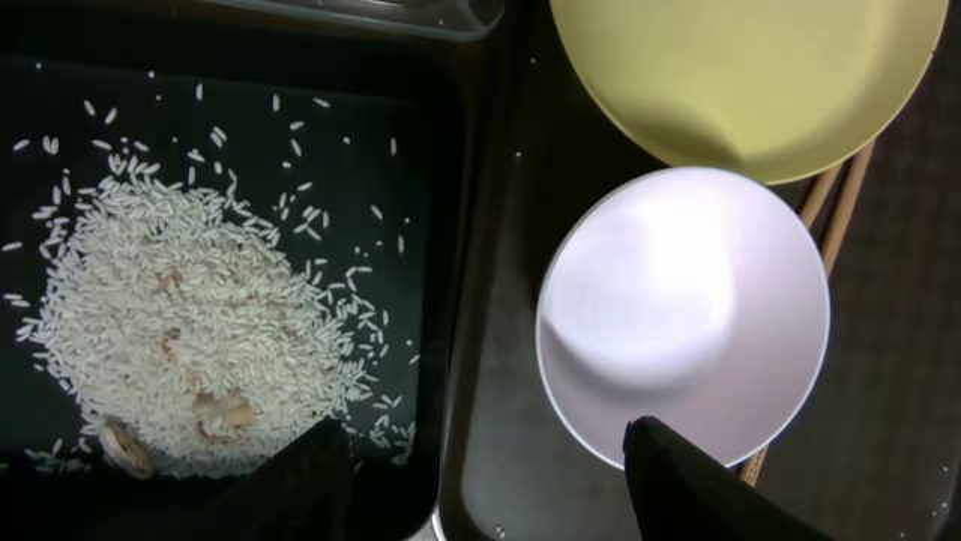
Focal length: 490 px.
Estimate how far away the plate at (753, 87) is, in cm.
22.9
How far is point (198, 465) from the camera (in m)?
0.207
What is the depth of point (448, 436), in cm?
22.4
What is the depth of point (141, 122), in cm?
19.4
